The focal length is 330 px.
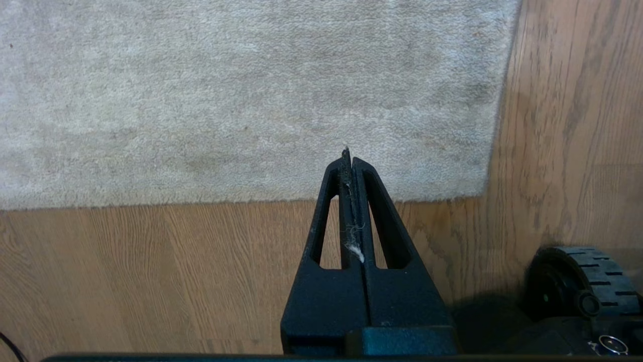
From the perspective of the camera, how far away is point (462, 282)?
0.547m

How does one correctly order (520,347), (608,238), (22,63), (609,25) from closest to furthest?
(520,347), (609,25), (22,63), (608,238)

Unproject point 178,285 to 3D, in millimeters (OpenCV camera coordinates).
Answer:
(-253, 175, 572)

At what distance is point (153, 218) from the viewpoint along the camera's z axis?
1.711 feet

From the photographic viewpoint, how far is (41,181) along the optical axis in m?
0.507

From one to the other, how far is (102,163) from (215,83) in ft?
0.724

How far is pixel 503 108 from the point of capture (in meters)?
0.440

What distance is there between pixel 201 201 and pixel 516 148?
1.540 ft

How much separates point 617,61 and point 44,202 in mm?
857

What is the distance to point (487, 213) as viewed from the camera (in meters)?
0.499

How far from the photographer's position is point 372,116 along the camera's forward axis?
43.7 cm

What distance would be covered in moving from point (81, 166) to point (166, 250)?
0.181 m

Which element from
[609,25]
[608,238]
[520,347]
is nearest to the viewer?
[520,347]

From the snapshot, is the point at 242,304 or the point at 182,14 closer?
the point at 182,14

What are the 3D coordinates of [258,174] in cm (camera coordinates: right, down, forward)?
(-9.2, -1.8, 47.4)

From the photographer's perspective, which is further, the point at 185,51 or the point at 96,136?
the point at 96,136

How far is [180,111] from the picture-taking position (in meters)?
0.446

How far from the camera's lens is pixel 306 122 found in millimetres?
445

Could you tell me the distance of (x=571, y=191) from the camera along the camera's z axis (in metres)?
0.479

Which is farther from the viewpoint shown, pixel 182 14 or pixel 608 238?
pixel 608 238

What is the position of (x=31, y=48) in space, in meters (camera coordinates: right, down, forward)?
(-0.383, -0.183, 0.425)

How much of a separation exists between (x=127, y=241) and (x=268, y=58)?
385mm

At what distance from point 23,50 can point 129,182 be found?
21.2 cm
